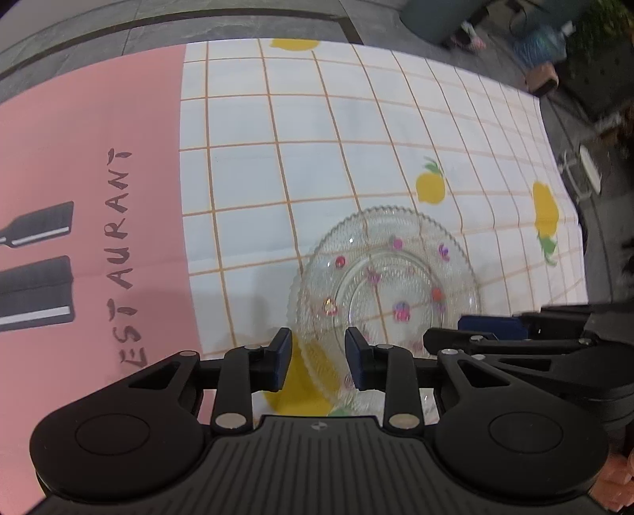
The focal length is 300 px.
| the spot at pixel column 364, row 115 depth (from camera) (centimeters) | 21.6 |
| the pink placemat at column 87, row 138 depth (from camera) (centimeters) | 14.6 |
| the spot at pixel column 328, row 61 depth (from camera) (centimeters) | 21.9 |
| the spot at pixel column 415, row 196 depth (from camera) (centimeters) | 21.3 |
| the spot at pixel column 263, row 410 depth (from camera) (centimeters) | 15.2 |
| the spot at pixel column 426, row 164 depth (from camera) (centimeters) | 22.5 |
